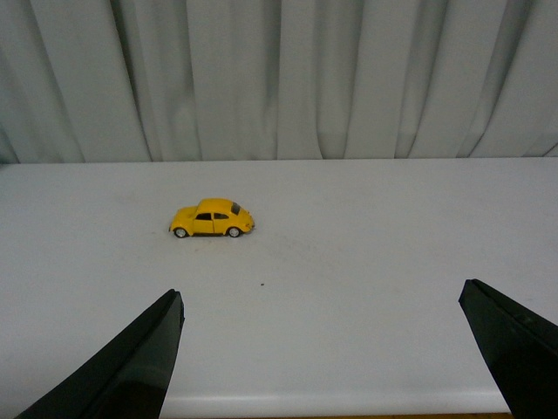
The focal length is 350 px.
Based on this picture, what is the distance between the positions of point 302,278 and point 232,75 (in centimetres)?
36.2

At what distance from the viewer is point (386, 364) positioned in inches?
13.24

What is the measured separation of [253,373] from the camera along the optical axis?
0.334m

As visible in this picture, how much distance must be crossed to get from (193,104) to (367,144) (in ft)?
1.079

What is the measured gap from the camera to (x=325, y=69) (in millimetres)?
594

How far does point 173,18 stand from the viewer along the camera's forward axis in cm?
53.6

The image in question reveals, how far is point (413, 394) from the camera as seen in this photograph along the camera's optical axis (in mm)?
313

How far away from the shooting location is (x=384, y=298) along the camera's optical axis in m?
0.407

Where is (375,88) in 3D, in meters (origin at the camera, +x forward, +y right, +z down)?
(0.600, 0.167, -0.217)

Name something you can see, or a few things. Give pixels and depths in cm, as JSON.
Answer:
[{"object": "beetle toy", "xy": [212, 219], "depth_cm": 46.8}]

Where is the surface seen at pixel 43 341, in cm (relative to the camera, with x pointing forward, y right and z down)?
(36.4, -25.0, 13.6)

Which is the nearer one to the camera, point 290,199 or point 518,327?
point 518,327

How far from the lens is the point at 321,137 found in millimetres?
661

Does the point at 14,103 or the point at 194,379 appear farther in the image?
the point at 14,103

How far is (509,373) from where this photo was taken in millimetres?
81

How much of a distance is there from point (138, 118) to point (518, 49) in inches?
26.29

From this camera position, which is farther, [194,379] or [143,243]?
[143,243]

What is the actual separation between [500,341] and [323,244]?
411 millimetres
